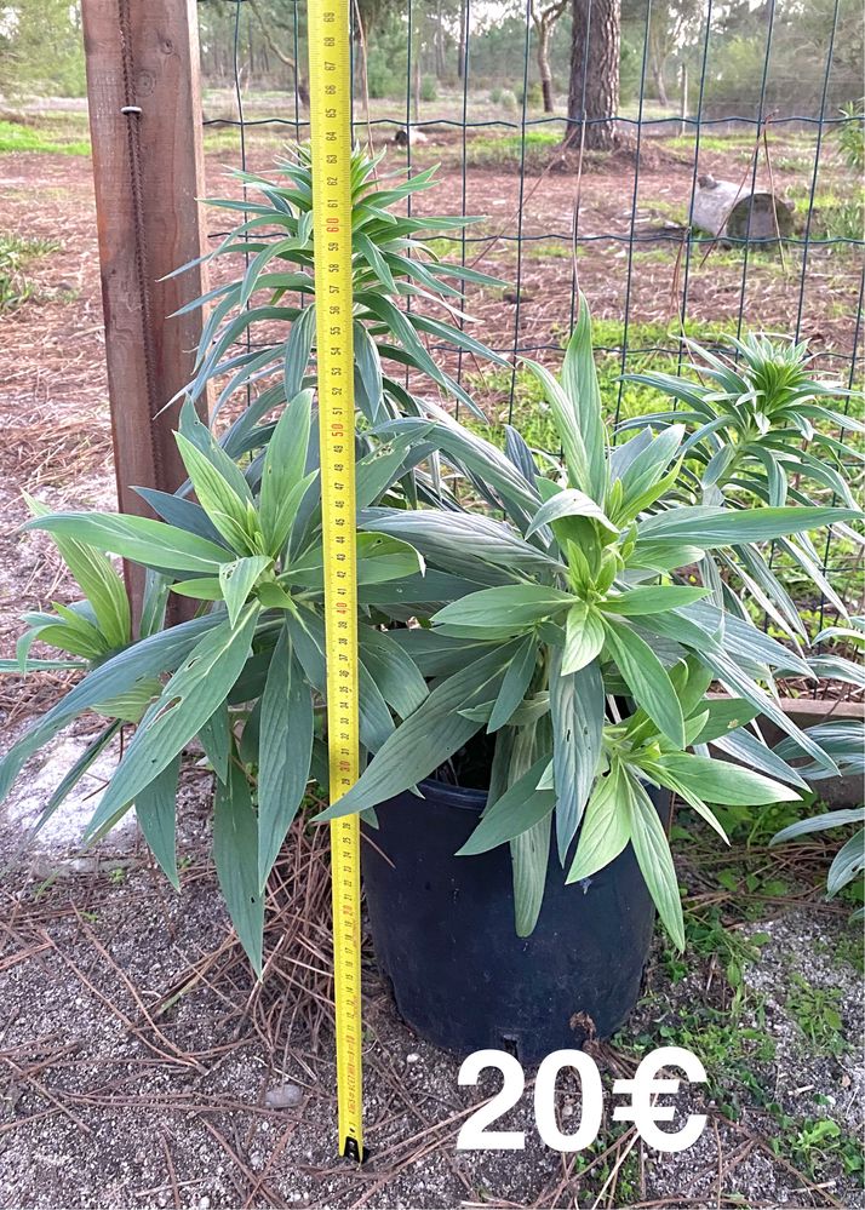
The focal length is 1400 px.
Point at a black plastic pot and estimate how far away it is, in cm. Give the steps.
Pixel: (481, 941)
Opposite edges: (362, 859), (631, 1007)
Apparent span = √((631 - 362)² + (1007 - 859)²) = 307 px
Actual span ≈ 28.0 cm
Depth = focal length · actual span / apparent span = 1400 · 28.0 / 307 = 127.7 cm
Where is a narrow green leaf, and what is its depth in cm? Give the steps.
Pixel: (282, 752)
Opposite edges: (263, 888), (287, 629)
Apparent span = √((287 - 263)² + (888 - 629)²) = 260 px
Actual span ≈ 20.1 cm
Depth = focal length · actual span / apparent span = 1400 · 20.1 / 260 = 108.2 cm
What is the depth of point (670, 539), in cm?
107.5
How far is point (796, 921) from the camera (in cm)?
144.3
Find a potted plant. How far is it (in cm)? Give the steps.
Pixel: (561, 727)
Opposite edges: (488, 1042), (585, 309)
Apparent span = √((585 - 488)² + (1042 - 309)²) = 739 px
Actual span ≈ 59.7 cm
Depth = focal length · actual span / apparent span = 1400 · 59.7 / 739 = 113.1 cm
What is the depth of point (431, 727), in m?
1.109
